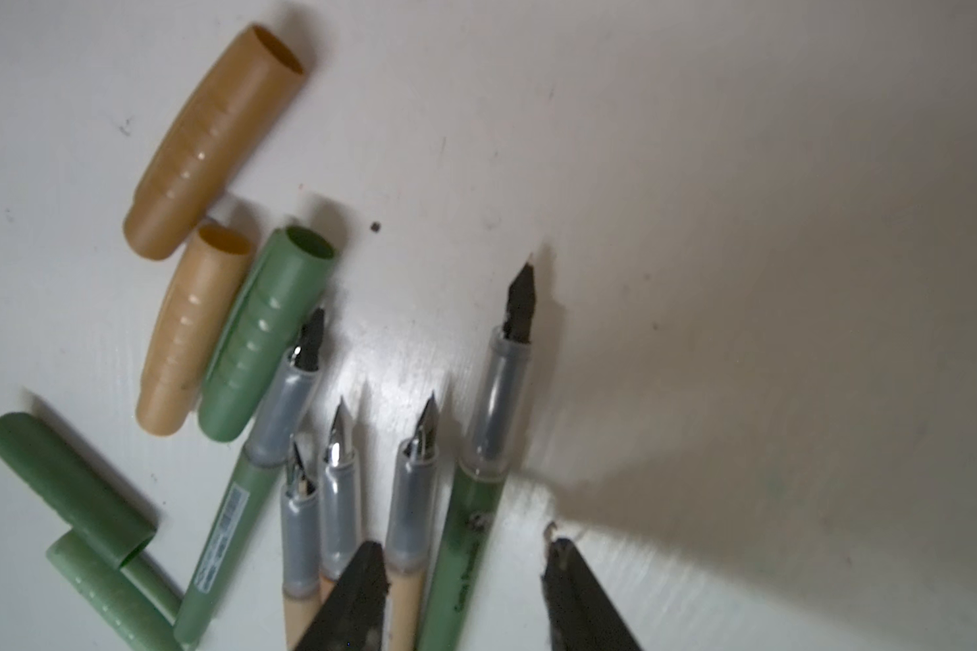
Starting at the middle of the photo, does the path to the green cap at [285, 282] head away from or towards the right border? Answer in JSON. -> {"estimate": "away from"}
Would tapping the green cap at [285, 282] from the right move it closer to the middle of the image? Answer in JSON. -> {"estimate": "no"}
